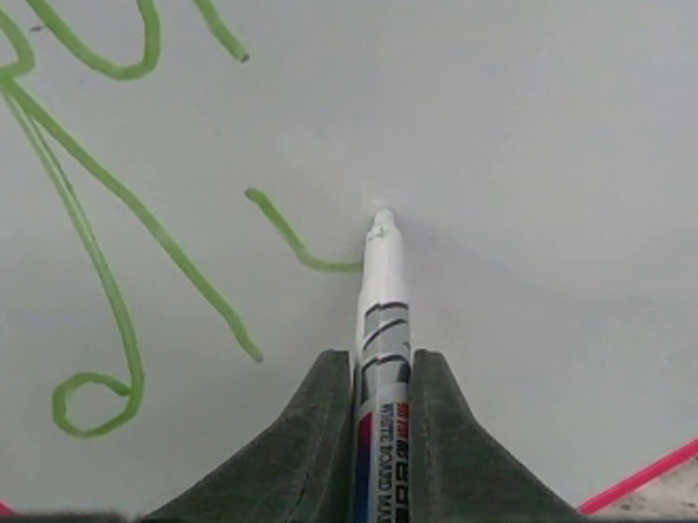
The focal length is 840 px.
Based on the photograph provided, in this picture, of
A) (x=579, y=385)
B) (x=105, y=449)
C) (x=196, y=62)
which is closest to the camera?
(x=196, y=62)

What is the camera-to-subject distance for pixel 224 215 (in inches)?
7.08

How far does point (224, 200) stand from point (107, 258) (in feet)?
0.09

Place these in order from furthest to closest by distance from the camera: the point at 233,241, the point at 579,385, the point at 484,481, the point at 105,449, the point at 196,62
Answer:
the point at 579,385, the point at 105,449, the point at 233,241, the point at 196,62, the point at 484,481

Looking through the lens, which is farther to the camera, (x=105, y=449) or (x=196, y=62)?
(x=105, y=449)

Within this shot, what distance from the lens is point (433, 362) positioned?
137mm

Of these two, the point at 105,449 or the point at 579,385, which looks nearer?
the point at 105,449

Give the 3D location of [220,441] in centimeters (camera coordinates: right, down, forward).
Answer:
(-3.2, 4.5, 21.3)

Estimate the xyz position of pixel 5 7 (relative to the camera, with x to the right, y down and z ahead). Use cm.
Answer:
(-5.9, -4.4, 14.9)

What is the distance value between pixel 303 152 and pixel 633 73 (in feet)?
0.25

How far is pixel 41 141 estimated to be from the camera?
0.16 metres

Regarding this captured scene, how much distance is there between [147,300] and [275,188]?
38mm

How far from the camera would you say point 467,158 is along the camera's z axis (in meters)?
0.18

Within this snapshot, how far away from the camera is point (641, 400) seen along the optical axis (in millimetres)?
243

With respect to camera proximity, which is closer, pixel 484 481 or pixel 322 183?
pixel 484 481

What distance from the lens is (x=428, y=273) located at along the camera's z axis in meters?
0.20

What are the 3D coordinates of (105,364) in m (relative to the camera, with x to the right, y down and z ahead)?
(-0.054, 0.023, 0.193)

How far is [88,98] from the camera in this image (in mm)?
161

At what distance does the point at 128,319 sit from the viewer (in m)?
0.19

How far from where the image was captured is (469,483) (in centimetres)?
8.8

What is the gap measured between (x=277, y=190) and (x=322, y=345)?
4.4 centimetres

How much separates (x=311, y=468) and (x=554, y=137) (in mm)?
118

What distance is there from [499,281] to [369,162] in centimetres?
4.9
